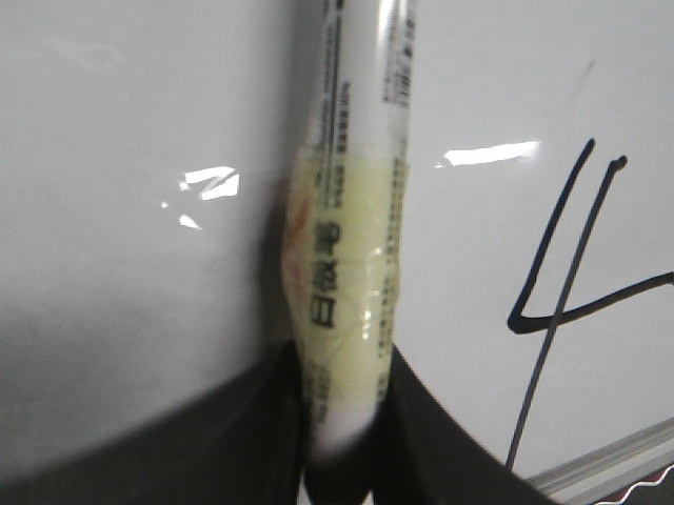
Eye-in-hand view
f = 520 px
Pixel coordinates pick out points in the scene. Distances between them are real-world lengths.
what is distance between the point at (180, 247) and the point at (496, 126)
7.2 cm
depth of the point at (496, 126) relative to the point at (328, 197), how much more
3.5 cm
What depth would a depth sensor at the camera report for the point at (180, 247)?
9.1 cm
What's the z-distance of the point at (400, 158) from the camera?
8.2 cm
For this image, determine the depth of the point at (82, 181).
8.4 cm
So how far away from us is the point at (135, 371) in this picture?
9.4 cm
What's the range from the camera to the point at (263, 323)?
10.0 cm
